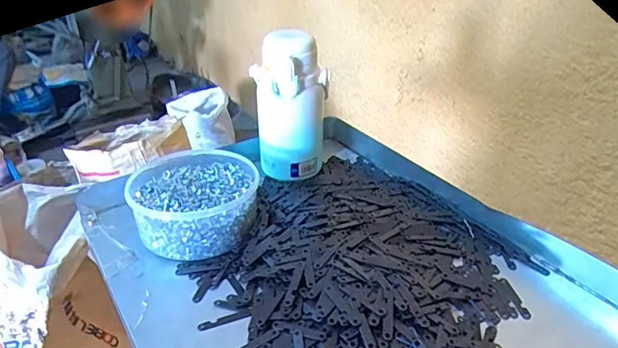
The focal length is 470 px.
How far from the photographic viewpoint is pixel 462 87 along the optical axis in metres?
1.444

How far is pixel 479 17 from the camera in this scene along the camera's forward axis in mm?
1339

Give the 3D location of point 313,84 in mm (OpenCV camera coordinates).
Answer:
(6, -116, 606)

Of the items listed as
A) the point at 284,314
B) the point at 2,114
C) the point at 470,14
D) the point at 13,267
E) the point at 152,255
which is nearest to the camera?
the point at 284,314

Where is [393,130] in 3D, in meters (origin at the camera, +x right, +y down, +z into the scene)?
(0.323, -0.168, 1.789)

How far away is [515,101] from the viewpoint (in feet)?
4.332

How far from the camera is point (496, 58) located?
134.4cm

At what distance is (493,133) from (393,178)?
86.3 cm

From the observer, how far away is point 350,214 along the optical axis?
22.02 inches

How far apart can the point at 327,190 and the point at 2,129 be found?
89.25 inches

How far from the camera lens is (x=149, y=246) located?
1.723 ft

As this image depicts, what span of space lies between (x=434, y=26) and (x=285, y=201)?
1.120 metres

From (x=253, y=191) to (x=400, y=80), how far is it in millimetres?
1233

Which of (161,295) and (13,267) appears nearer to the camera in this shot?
(161,295)

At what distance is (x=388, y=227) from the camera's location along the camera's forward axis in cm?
54.0

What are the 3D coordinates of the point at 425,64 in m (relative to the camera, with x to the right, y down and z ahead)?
(0.389, -0.364, 1.550)

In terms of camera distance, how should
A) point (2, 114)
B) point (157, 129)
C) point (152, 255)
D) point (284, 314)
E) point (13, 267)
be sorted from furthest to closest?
point (2, 114)
point (157, 129)
point (13, 267)
point (152, 255)
point (284, 314)

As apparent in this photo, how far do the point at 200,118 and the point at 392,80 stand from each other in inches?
38.20

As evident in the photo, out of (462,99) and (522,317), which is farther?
(462,99)

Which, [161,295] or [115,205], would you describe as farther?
[115,205]

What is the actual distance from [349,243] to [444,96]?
1.140m

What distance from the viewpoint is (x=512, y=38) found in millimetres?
1285

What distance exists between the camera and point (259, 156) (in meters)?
0.689
